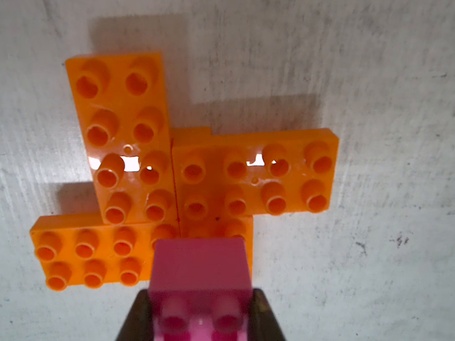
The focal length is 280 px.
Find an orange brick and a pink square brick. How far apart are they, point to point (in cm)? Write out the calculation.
Orange brick: pixel (117, 84), depth ≈ 9.7 cm
Pink square brick: pixel (200, 283), depth ≈ 9.3 cm
Difference across the image ≈ 6.8 cm
Depth difference = 9.7 − 9.3 = 0.4 cm
Distance = √(difference across the image² + depth difference²) = √(6.8² + 0.4²) = 6.8 cm
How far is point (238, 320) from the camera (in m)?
0.092
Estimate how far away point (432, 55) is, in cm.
11.9
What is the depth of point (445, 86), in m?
0.125
